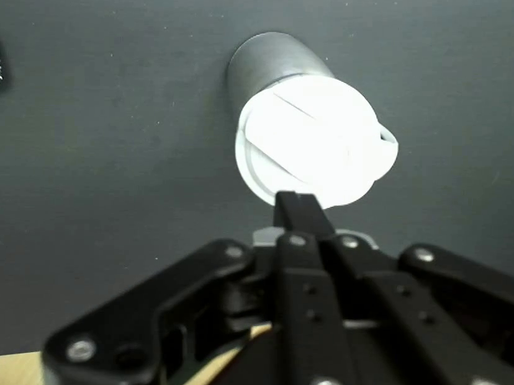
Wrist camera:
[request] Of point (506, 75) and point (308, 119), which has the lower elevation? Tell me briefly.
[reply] Point (506, 75) is lower.
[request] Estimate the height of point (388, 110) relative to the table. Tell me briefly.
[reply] It's 0 mm up.
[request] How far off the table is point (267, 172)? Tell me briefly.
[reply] It's 242 mm up.
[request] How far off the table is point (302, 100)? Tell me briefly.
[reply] Its height is 239 mm.
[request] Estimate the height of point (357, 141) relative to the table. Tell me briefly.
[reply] It's 241 mm up.
